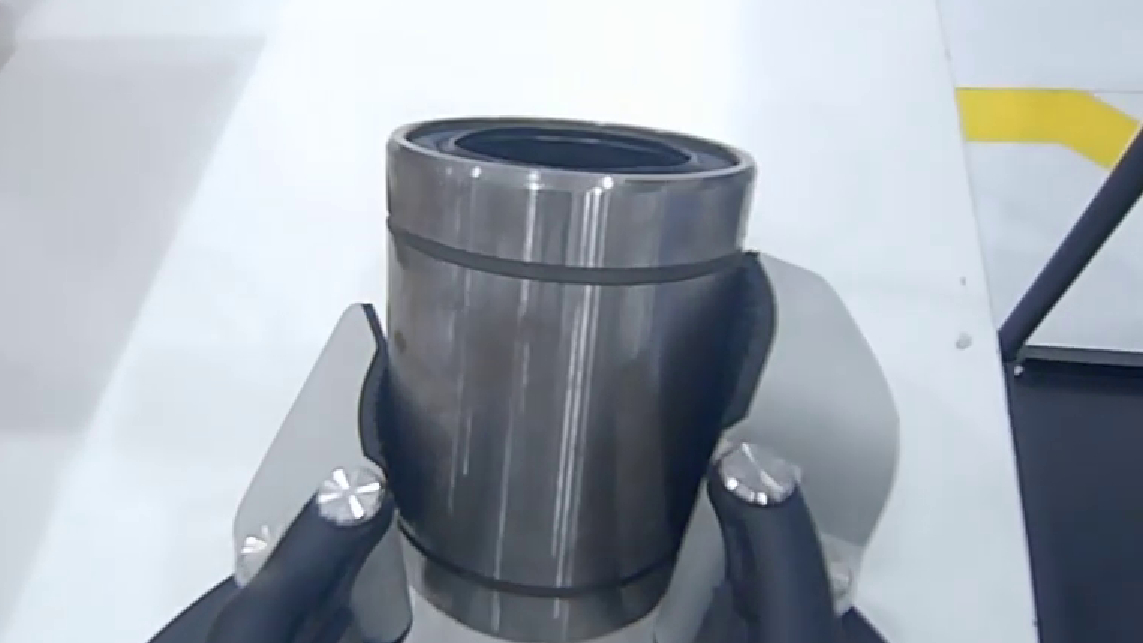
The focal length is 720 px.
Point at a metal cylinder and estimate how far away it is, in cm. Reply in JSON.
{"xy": [564, 267], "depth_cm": 8.6}
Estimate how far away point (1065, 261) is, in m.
0.554
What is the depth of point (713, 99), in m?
0.201
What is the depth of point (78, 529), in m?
0.175
